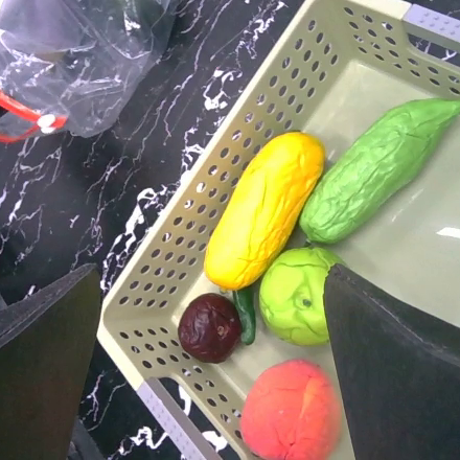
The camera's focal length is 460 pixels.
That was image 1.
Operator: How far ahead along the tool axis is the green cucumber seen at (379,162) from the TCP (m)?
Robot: Approximately 0.129 m.
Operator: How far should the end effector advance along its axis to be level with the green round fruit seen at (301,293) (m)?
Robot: Roughly 0.059 m ahead of the tips.
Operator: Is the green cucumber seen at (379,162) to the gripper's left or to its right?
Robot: Right, I think.
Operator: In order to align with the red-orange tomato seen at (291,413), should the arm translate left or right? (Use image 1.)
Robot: Right, judging by the image.
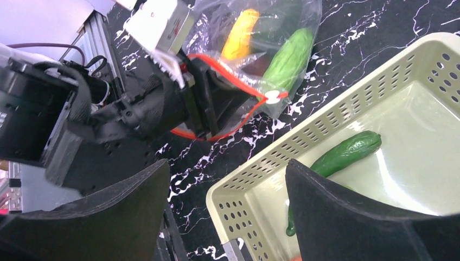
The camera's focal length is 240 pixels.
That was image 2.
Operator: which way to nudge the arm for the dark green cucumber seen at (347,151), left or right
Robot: Right, judging by the image.
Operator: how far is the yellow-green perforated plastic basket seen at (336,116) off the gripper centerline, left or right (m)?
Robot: It comes to 0.123 m to the right.
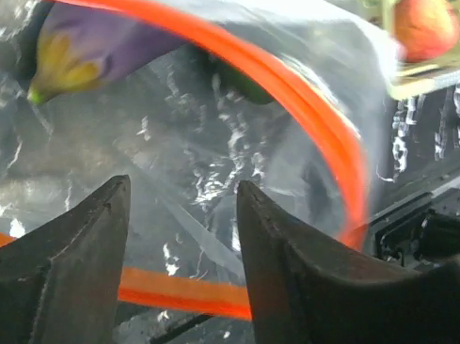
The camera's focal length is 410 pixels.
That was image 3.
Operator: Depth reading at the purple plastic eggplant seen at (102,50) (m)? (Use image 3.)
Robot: The camera is 0.199 m from the purple plastic eggplant seen at (102,50).
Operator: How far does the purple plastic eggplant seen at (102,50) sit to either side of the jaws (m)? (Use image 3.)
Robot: My estimate is 0.039 m to the left.
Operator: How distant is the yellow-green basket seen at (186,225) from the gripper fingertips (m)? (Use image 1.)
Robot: Roughly 0.191 m.
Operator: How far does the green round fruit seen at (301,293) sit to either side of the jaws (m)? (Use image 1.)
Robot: Estimate: 0.054 m to the right.
